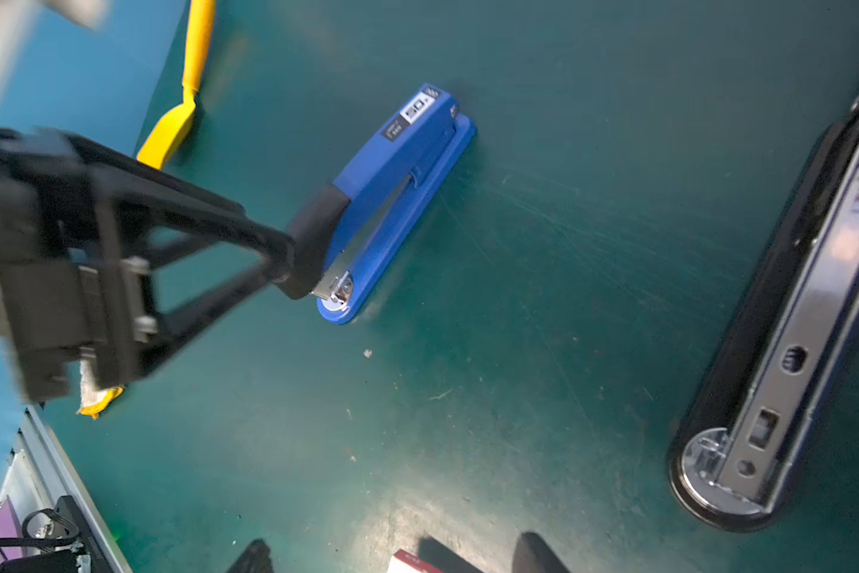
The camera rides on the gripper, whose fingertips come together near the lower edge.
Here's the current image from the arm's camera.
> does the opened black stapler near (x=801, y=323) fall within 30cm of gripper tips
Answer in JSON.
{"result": true}
